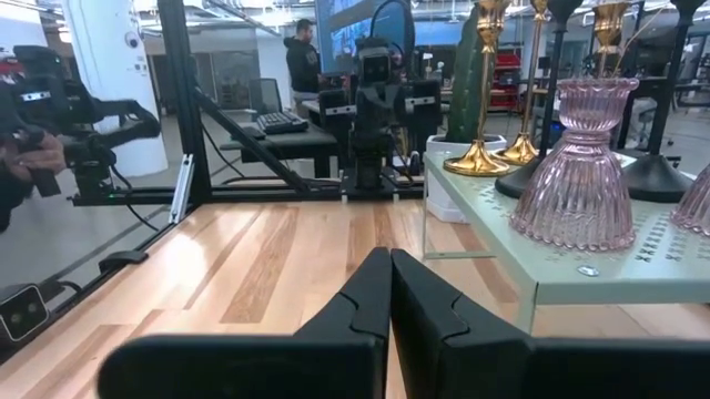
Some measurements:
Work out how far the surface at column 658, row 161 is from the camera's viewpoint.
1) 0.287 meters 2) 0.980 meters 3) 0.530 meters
1)
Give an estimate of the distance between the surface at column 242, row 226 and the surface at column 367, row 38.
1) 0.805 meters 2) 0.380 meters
2)
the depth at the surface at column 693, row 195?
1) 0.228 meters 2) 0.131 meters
1)
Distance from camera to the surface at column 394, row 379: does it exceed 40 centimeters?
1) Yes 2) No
2)
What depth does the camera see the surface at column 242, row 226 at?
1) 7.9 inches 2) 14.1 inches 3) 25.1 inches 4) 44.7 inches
3)
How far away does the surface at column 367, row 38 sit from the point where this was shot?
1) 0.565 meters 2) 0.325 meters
1)
